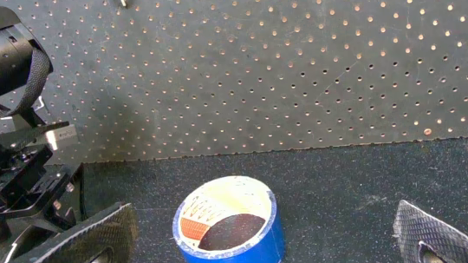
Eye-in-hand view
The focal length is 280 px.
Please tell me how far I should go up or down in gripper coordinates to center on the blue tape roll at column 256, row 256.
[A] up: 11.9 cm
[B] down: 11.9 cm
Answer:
[B]
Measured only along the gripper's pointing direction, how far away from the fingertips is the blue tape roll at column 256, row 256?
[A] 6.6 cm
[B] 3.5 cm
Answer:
[A]
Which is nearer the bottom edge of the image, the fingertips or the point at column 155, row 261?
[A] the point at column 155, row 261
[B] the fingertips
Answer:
[A]
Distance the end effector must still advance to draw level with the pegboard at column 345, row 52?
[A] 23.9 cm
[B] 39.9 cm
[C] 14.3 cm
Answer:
[A]
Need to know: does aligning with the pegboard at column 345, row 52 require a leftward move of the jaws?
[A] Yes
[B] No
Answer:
[B]
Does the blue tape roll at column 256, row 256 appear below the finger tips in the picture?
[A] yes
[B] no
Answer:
[A]
